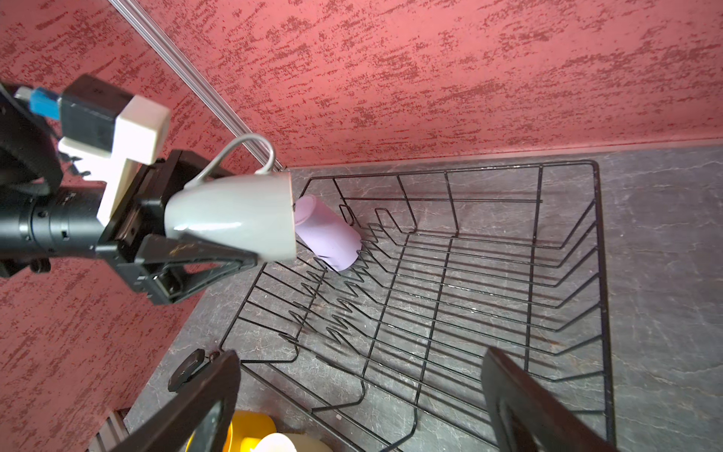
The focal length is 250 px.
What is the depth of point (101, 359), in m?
0.583
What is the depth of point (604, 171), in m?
0.381
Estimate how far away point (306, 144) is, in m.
0.741
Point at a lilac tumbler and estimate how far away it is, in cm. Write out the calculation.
Pixel: (330, 237)
Endpoints: (310, 248), (339, 216)
Size in the image = sqrt((339 - 310)^2 + (248 - 216)^2) = 43 px
True size: about 7.2 cm
Distance from the camera = focal length * true size / size in the image = 250 * 7.2 / 43 = 41.9 cm
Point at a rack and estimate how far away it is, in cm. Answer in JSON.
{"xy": [478, 269], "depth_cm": 39.0}
